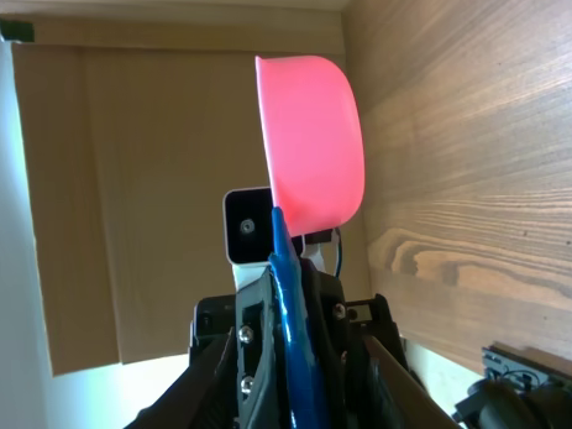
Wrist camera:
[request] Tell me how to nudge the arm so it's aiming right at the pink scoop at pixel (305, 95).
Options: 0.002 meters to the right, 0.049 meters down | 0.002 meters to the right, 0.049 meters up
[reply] 0.002 meters to the right, 0.049 meters up
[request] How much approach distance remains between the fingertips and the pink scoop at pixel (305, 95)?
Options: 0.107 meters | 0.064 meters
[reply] 0.064 meters
